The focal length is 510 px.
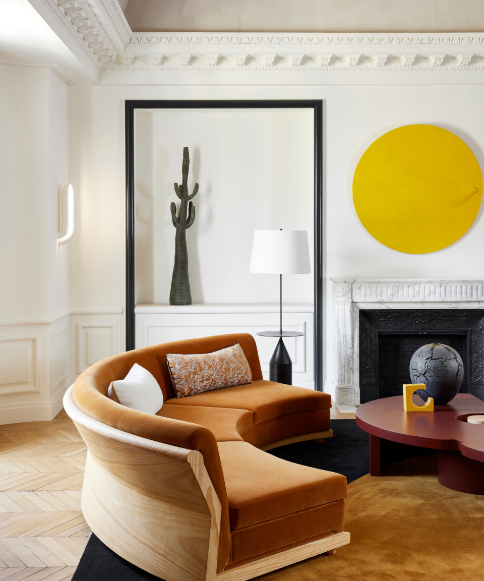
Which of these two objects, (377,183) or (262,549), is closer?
(262,549)

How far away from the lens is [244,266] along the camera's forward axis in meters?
5.05

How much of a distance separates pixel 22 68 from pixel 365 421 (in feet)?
11.8

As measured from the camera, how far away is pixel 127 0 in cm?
443

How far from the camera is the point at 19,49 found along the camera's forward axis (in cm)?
365

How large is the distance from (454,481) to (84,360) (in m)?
3.23

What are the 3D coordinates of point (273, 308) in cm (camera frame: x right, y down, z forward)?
(29, 16, 472)

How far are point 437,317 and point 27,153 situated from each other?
3689 millimetres

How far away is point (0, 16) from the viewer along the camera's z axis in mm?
3148

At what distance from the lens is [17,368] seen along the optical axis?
402cm

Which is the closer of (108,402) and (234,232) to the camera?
(108,402)

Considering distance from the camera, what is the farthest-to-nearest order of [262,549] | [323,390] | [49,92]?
[323,390], [49,92], [262,549]

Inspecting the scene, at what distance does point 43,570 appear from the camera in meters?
2.10

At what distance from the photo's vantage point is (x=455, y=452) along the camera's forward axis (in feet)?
9.04

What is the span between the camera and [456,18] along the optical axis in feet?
15.0

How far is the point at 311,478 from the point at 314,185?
3.08 metres

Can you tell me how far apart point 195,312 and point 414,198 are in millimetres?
2235

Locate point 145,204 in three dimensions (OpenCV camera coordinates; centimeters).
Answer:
(-93, -84, 499)

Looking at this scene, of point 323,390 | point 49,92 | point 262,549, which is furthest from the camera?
point 323,390

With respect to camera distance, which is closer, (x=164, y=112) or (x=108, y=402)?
(x=108, y=402)

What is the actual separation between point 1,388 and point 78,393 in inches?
79.9

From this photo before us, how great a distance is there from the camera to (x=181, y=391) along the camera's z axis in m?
3.34

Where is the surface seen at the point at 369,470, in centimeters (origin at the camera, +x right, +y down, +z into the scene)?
(77, 109, 313)
